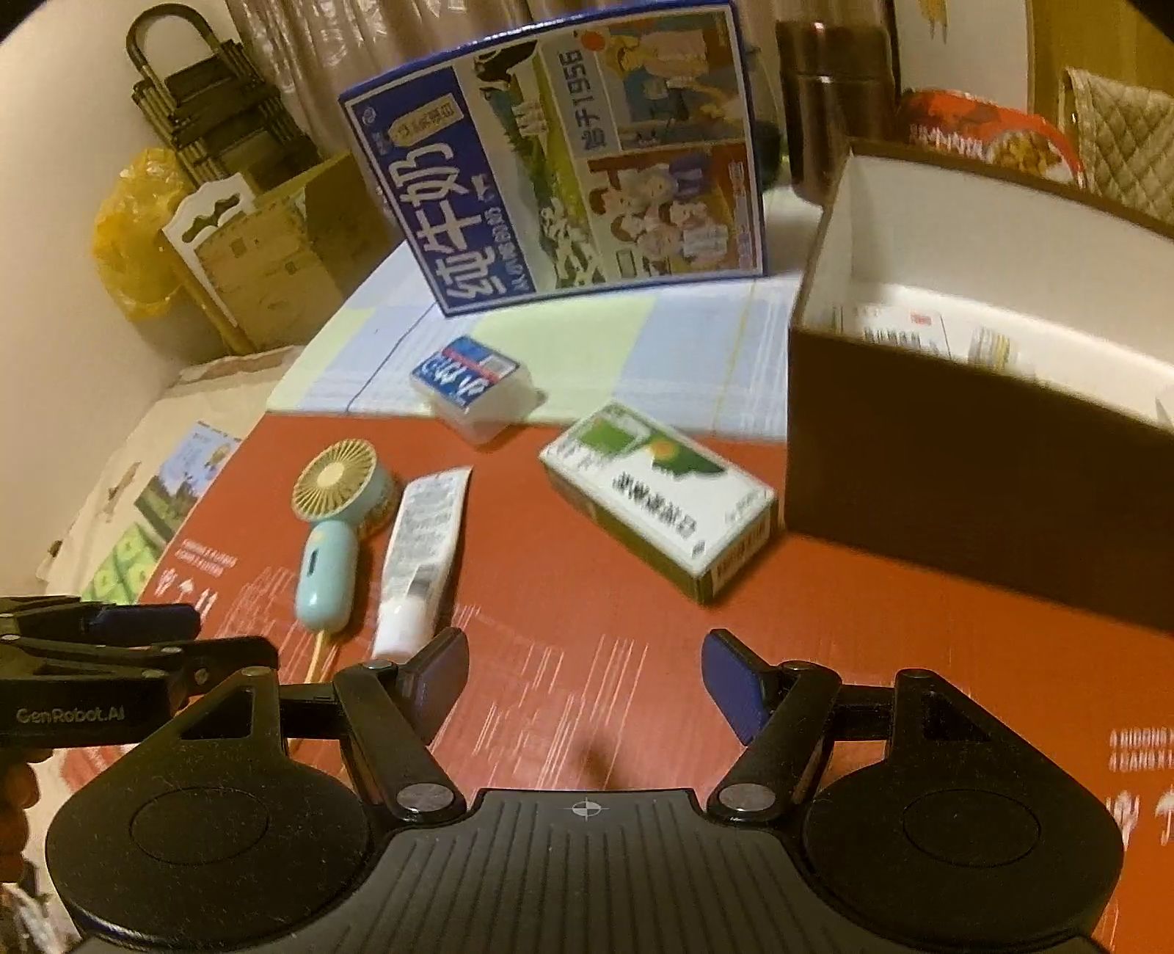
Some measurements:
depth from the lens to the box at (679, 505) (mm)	247
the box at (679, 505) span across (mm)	61
